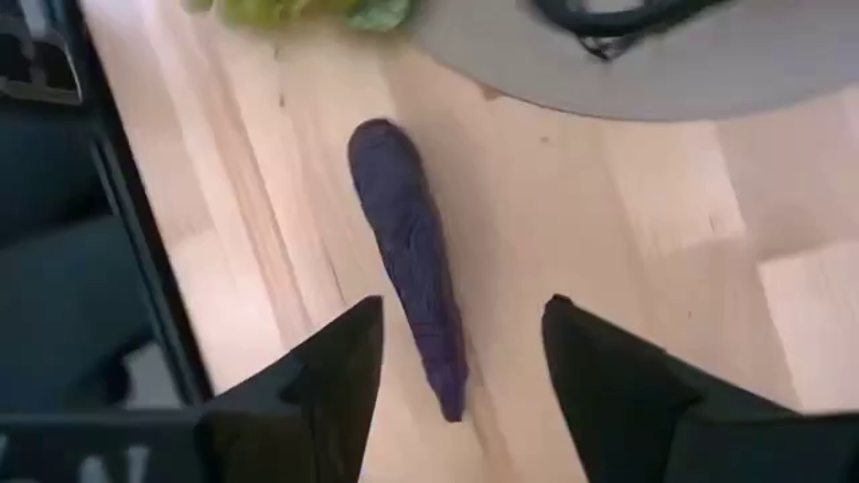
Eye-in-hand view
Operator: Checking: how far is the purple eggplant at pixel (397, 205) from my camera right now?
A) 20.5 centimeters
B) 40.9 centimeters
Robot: A
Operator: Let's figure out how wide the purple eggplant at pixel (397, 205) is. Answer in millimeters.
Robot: 29 millimeters
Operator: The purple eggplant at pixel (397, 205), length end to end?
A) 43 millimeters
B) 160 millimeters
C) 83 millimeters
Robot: B
